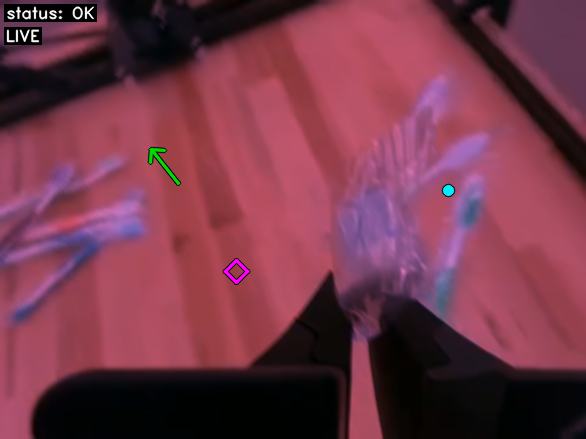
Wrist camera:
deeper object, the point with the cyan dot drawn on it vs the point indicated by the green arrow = The point indicated by the green arrow
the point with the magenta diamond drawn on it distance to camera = 40.0 cm
